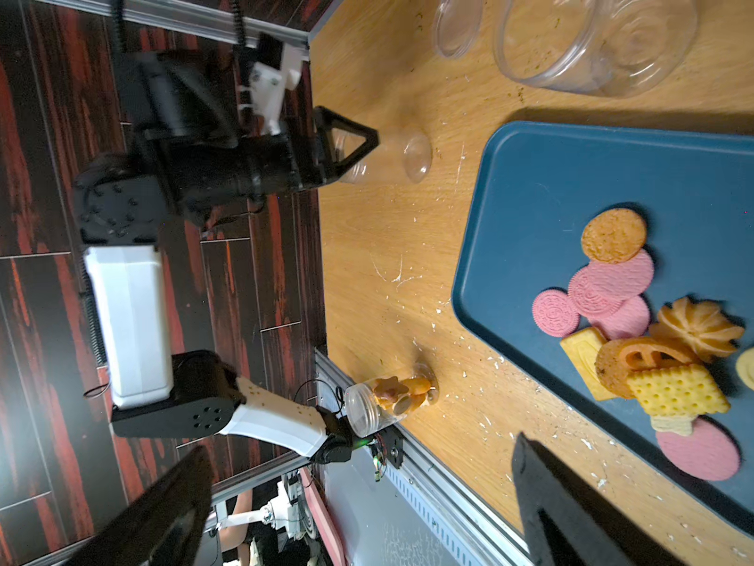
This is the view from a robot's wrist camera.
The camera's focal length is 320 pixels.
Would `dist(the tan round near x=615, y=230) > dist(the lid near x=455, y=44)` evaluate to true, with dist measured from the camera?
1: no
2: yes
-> 1
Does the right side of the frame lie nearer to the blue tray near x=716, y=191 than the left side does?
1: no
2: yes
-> 2
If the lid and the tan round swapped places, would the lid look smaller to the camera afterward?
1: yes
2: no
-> 2
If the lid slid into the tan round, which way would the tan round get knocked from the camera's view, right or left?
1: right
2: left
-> 1
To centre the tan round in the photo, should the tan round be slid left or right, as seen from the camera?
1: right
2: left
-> 2
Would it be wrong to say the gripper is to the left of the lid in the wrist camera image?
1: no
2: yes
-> 1
